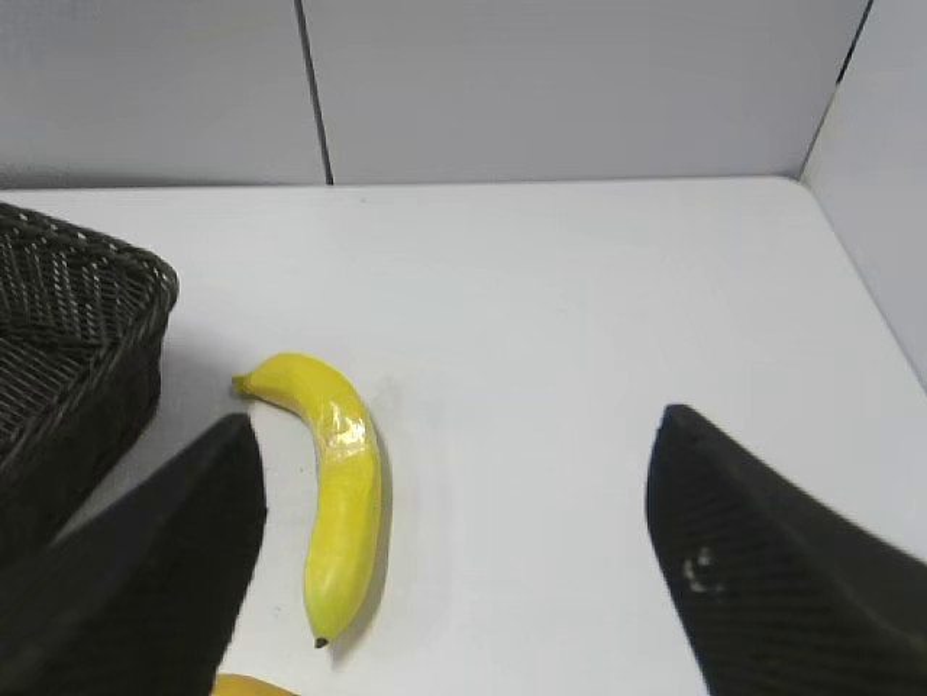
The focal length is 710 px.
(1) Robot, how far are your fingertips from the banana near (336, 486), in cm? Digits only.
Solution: 25.1
